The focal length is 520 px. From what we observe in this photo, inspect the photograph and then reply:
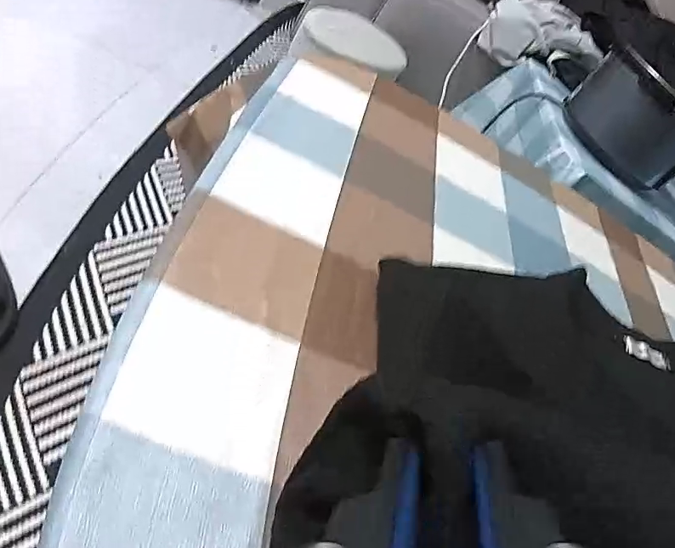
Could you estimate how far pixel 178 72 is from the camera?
53.74 inches

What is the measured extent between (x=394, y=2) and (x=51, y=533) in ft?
5.259

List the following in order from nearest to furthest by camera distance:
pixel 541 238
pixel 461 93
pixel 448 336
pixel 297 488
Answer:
pixel 297 488 < pixel 448 336 < pixel 541 238 < pixel 461 93

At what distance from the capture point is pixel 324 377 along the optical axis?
25.5 cm

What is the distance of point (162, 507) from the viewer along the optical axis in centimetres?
18.1

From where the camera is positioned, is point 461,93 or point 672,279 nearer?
point 672,279

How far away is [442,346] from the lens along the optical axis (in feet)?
0.875

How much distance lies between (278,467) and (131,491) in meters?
0.065

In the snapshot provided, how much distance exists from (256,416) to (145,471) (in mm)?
58

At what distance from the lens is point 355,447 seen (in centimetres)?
18.1

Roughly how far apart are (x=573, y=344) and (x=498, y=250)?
0.331 ft

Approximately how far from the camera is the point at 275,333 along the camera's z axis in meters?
0.260

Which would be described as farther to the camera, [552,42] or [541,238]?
[552,42]

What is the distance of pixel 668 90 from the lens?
926 mm

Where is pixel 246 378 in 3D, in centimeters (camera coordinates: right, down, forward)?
(-4.3, 4.7, 23.7)

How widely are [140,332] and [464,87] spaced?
5.077 ft

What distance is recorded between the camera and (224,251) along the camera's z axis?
0.279m

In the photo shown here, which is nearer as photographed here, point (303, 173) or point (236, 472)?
point (236, 472)

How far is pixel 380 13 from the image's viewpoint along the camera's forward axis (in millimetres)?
1474

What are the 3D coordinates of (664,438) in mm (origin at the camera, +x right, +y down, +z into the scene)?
(243, 123, 322)

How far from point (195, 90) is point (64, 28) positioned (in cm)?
53.7

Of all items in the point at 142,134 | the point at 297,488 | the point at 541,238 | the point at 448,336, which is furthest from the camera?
the point at 142,134

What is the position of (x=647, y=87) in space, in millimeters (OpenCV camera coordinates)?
(656, -434, 953)
